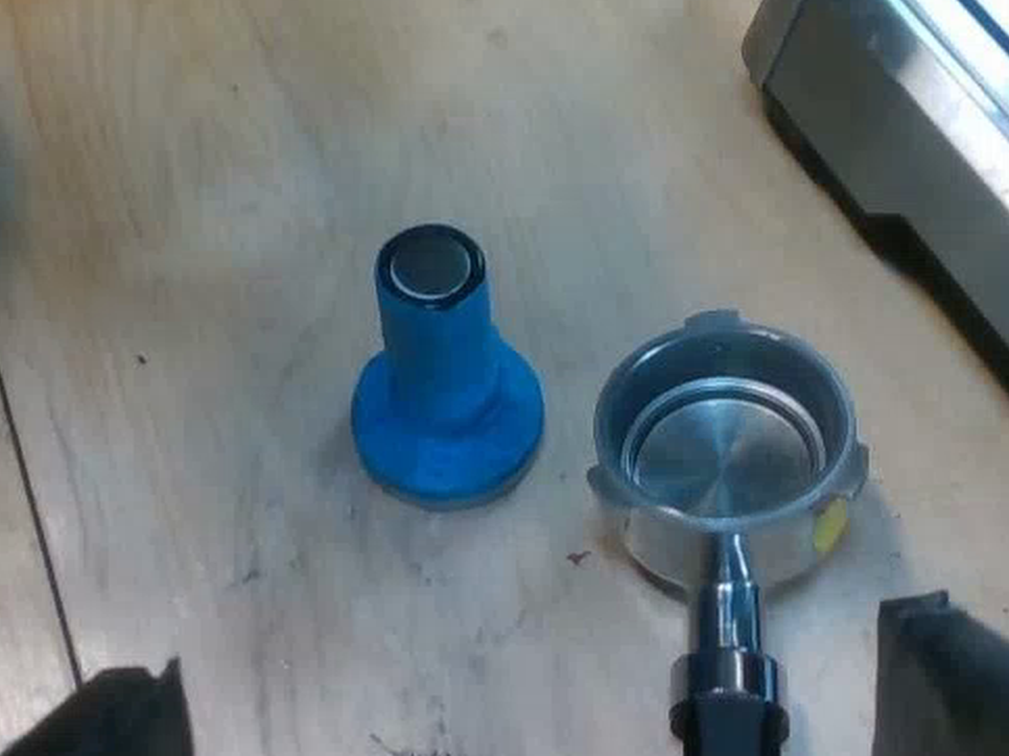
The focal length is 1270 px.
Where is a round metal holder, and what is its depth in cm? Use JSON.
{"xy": [728, 450], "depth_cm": 31.2}
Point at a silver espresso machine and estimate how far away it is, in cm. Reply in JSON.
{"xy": [984, 105], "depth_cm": 32.1}
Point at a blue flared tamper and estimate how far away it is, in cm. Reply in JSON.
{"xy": [441, 387], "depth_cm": 30.1}
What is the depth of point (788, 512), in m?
0.276
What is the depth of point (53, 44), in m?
0.423
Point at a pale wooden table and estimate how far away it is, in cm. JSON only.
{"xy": [232, 168], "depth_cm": 39.3}
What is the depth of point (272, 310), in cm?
36.4
